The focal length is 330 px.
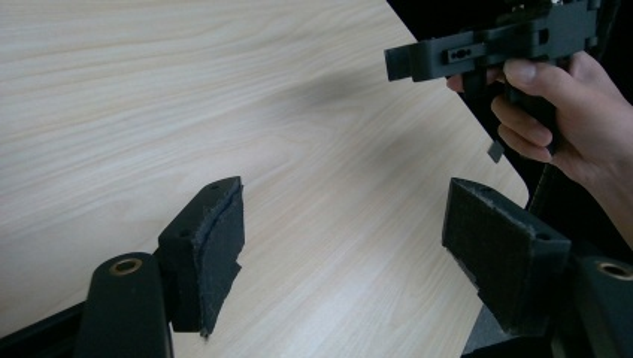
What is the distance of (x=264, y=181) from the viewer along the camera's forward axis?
25.6 cm

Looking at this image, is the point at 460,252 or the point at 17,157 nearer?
the point at 460,252

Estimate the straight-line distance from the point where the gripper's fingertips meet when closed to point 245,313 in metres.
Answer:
0.14

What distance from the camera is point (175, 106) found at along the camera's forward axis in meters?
0.24

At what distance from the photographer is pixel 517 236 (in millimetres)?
72

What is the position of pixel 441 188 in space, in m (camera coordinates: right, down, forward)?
(0.142, 0.011, 0.370)

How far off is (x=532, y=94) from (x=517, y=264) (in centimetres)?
19.3

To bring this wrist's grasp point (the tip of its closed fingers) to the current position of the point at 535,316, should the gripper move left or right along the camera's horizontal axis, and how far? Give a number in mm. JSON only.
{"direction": "right", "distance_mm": 40}

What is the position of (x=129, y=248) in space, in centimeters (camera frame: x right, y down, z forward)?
(-11.0, 4.1, 18.9)

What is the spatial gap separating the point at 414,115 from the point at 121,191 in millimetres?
329

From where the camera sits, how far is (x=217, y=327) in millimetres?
197

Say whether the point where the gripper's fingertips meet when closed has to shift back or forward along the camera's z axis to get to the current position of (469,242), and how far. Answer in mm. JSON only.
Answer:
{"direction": "back", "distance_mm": 24}

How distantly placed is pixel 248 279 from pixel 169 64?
0.18 meters

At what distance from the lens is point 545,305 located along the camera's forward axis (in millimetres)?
71

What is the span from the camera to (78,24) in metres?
0.23

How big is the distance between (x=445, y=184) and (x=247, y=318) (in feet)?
0.89

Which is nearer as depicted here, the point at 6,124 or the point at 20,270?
the point at 20,270

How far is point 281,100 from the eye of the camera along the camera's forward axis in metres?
0.30

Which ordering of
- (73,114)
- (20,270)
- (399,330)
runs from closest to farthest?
(20,270)
(73,114)
(399,330)

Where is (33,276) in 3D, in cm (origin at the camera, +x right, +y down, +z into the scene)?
(-14.4, 4.9, 16.3)

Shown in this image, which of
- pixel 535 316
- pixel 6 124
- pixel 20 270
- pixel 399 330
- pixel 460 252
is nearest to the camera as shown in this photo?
pixel 535 316

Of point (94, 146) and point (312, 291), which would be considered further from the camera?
point (312, 291)

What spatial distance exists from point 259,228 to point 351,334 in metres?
0.10

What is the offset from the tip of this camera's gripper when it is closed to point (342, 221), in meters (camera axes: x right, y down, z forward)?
(0.013, 0.029, 0.165)

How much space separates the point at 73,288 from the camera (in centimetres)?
16.9

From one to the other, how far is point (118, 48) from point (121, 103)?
49 millimetres

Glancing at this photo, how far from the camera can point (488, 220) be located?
82 mm
